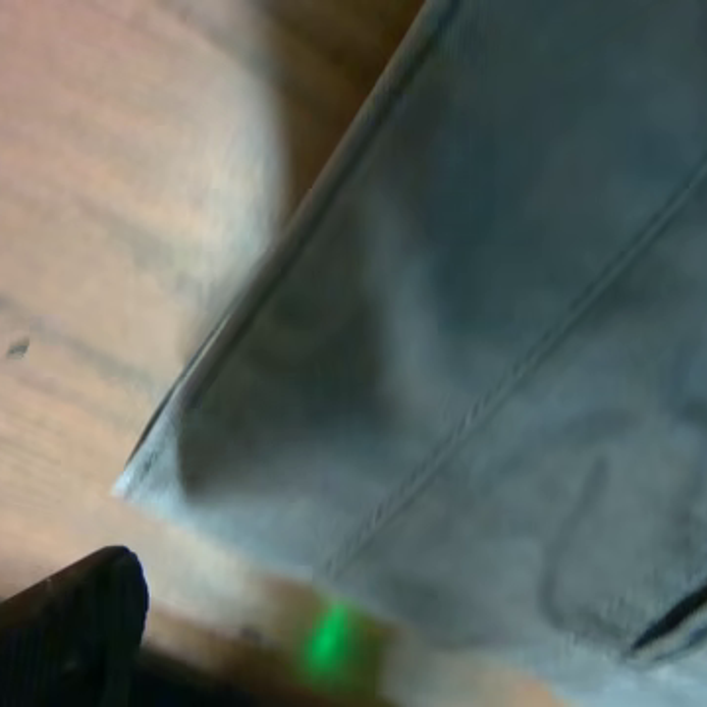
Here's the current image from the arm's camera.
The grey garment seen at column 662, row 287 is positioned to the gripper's right.
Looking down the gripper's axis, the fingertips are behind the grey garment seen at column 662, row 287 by 16 millimeters.
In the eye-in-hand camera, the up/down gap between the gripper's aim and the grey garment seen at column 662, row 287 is 41 millimeters up.
